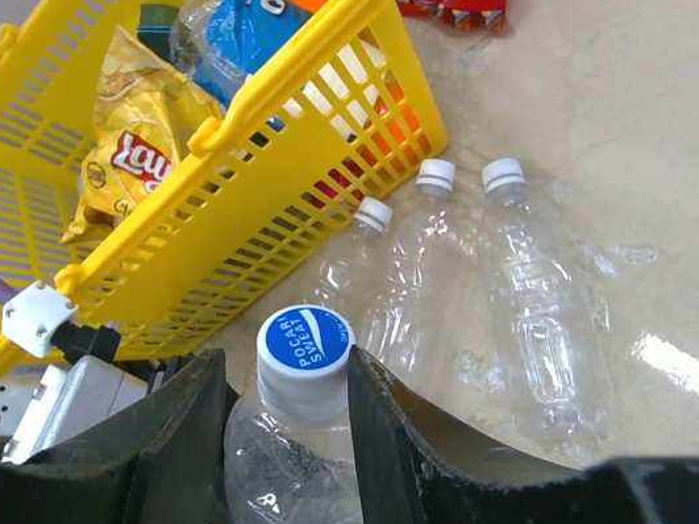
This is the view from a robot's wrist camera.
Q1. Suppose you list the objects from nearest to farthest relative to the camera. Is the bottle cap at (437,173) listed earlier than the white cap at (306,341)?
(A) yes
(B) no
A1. B

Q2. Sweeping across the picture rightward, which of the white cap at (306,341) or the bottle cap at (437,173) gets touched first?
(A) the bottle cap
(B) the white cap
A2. B

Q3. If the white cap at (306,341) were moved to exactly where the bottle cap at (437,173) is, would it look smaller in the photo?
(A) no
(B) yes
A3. B

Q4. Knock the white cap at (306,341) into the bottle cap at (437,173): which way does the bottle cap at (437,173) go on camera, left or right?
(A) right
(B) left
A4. A

